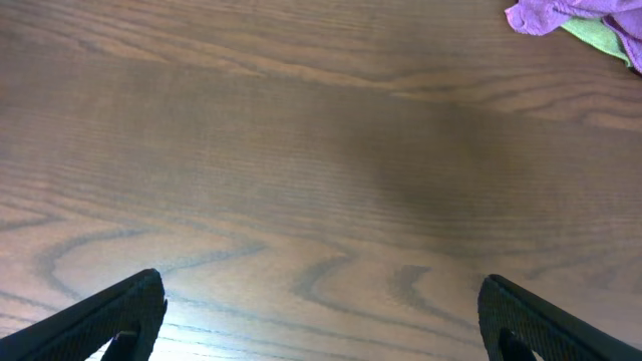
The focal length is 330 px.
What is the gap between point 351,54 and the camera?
0.366 meters

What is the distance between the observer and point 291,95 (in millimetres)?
349

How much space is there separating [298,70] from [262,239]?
185mm

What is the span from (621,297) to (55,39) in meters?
0.641

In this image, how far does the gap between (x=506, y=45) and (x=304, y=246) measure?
0.332 metres

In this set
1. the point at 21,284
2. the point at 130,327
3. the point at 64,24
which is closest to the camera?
the point at 130,327

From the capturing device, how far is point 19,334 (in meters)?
0.059

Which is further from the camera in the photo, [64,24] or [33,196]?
[64,24]

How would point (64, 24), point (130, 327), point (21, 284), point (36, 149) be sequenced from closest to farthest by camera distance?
1. point (130, 327)
2. point (21, 284)
3. point (36, 149)
4. point (64, 24)

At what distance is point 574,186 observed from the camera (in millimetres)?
344

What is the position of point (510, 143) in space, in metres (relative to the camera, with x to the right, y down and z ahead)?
(0.208, -0.038, 0.351)

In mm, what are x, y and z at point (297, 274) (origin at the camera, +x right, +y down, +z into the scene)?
(-19, 89, 304)

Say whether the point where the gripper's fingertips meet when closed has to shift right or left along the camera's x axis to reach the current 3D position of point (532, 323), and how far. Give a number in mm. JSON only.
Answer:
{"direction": "right", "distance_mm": 48}

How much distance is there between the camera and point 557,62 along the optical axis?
38.2 cm

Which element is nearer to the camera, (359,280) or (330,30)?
(359,280)

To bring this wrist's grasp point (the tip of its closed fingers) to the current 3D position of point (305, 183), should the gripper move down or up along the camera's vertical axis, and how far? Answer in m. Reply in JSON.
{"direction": "up", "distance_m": 0.031}

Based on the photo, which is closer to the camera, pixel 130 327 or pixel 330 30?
pixel 130 327

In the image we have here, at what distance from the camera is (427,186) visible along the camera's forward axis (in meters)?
0.333

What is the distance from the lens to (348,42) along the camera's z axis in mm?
370

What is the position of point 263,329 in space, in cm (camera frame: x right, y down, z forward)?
(-4.9, 13.5, 29.1)

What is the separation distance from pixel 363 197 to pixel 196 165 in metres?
0.170

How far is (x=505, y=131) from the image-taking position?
35.4 centimetres

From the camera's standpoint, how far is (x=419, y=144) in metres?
0.344

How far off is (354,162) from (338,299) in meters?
0.133

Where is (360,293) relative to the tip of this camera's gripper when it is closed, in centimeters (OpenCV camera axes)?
(4.0, 7.2, 20.8)

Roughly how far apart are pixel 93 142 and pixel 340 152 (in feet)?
0.814

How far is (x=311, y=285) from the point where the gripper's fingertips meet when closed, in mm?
217
